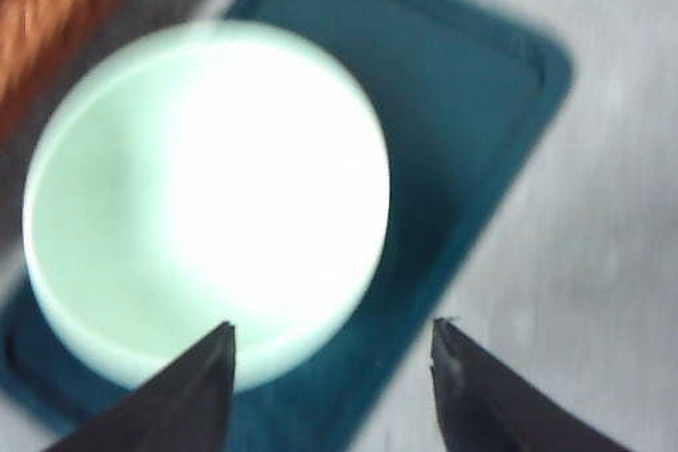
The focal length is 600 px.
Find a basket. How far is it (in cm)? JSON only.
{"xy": [43, 4], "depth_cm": 24.4}
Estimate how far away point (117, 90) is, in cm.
22.9
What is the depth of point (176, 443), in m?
0.088
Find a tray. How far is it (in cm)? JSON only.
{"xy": [462, 83], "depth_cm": 27.6}
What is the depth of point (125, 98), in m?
0.233
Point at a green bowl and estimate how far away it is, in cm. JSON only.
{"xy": [208, 176], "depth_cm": 26.6}
